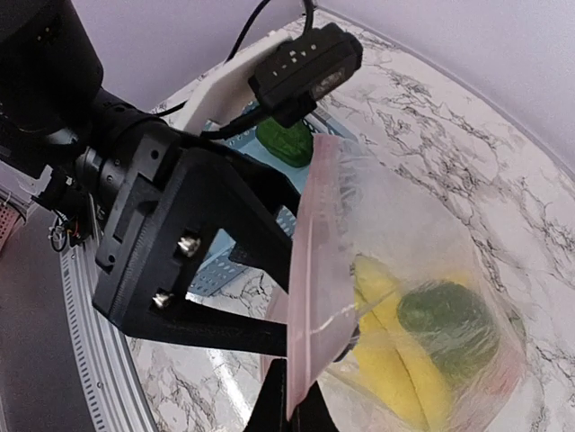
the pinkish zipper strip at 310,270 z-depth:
9 cm
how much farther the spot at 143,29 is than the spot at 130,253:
51 cm
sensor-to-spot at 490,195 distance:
35 cm
